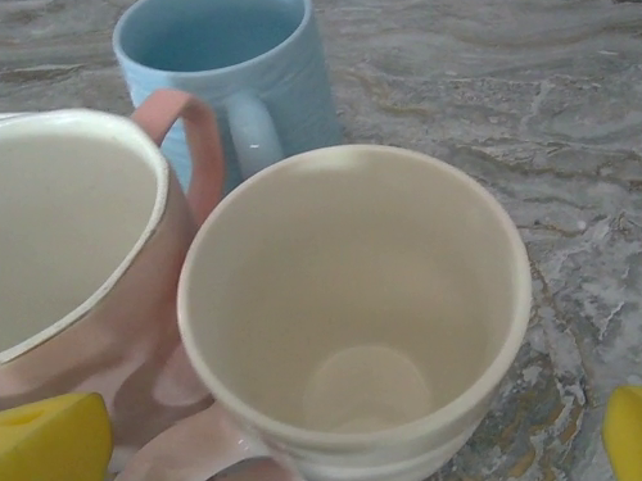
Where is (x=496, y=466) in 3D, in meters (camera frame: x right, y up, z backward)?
(0.064, -0.082, -0.180)

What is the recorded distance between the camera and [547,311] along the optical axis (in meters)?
0.21

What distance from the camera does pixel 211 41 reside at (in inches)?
10.53

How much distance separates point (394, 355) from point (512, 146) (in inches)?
5.74

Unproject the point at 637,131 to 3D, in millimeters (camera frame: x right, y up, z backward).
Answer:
(182, 63, -274)

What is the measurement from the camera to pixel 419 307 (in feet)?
0.58

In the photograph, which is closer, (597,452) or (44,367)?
(44,367)

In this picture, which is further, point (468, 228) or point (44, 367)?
point (468, 228)

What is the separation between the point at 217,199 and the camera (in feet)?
0.66

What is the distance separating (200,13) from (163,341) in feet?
0.64

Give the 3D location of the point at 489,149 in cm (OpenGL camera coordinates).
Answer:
(9.6, 5.2, -27.7)

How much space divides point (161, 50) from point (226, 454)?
8.25 inches

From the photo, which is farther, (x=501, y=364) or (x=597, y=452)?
(x=597, y=452)

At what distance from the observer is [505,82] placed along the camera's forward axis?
0.31 m

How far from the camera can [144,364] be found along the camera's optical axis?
127 mm

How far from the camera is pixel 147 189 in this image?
140 millimetres

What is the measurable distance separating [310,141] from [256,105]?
0.05 metres

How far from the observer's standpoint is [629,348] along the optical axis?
7.87 inches

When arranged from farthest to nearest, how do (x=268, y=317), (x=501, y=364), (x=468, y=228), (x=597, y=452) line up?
(x=597, y=452), (x=268, y=317), (x=468, y=228), (x=501, y=364)

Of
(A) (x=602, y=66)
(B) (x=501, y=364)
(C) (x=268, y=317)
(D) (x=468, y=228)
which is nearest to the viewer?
(B) (x=501, y=364)

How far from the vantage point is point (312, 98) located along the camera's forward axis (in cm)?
23.4

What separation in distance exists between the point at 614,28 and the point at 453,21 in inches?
4.46

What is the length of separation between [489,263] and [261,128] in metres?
0.11
